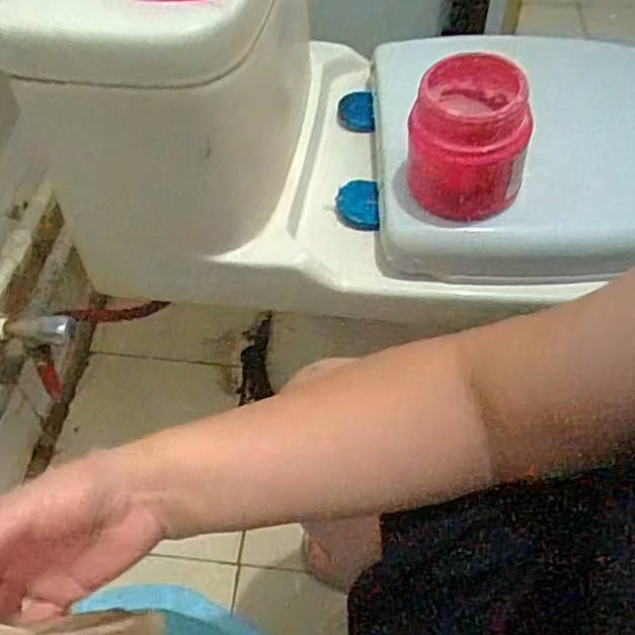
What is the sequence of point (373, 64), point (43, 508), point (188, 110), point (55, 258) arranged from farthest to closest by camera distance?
point (55, 258) > point (373, 64) > point (188, 110) > point (43, 508)

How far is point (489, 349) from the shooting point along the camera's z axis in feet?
1.284

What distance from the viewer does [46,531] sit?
342 mm

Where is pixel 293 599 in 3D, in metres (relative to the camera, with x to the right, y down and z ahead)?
(-0.029, 0.332, 0.803)

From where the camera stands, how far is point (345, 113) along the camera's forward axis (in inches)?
30.57

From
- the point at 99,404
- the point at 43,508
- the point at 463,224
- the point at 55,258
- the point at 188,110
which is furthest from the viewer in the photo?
the point at 99,404

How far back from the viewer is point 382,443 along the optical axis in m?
0.392

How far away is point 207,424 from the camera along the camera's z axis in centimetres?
39.8

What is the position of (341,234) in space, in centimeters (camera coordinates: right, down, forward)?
(2.4, -8.3, 67.7)

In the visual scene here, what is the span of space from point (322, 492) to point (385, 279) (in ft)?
0.937

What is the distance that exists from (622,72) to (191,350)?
0.749 meters

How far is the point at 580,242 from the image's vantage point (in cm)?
60.7

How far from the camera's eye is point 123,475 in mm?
371

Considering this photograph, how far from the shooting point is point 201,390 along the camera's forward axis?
1036 mm

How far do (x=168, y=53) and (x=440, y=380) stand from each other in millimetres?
298

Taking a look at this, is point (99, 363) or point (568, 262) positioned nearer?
point (568, 262)

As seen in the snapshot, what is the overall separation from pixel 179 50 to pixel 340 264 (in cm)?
24.3

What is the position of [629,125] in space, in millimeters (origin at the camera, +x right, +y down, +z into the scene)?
(259, -160, 567)

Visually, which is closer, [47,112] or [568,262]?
[47,112]

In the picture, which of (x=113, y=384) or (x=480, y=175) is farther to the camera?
(x=113, y=384)

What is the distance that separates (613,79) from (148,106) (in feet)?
1.221

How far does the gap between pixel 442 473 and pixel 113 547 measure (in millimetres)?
189

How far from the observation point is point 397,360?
0.405 m
